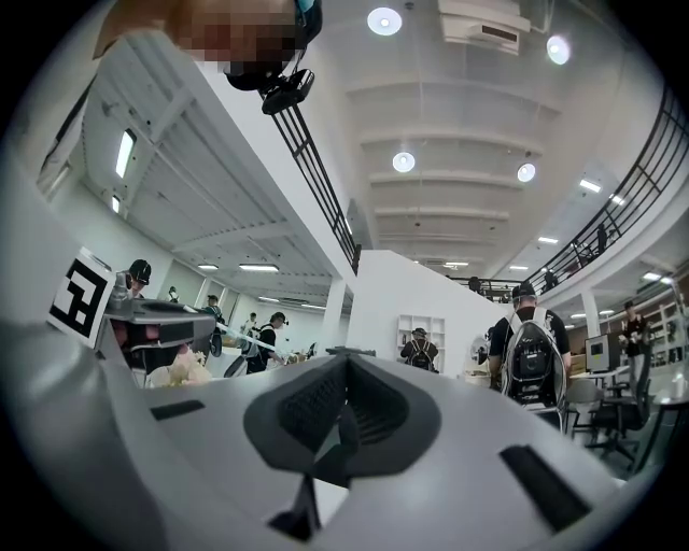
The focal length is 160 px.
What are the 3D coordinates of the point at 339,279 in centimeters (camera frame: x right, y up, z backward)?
(-17.2, -8.1, -357.3)

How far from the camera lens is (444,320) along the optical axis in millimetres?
3352

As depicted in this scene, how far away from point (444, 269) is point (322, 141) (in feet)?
30.076

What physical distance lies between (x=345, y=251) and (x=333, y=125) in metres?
2.969

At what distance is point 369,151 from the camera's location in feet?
15.025

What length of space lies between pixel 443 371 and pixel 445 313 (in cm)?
131.6

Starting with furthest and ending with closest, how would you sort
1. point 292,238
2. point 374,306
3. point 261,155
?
point 374,306 > point 292,238 > point 261,155

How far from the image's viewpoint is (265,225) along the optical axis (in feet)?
8.143

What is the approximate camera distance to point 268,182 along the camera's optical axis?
55.98 inches

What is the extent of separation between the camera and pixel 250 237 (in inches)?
103.71

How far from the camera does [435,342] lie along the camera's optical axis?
10.388 ft

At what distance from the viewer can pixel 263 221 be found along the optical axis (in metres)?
2.464

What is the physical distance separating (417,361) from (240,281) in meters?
6.997

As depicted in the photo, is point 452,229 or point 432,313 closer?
point 432,313

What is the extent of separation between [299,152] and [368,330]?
12.436ft

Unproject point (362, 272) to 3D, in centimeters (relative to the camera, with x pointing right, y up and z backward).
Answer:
(42.0, 8.0, -460.9)

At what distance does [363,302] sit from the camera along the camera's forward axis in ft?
13.715

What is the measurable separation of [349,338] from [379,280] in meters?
1.702

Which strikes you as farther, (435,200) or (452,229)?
(452,229)

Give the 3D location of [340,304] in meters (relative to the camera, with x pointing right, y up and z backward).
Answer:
(-0.143, -0.606, -3.435)

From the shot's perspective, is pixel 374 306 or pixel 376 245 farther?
pixel 376 245

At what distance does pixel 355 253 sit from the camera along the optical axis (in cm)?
496.2

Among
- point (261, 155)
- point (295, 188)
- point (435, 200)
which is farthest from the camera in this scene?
point (435, 200)
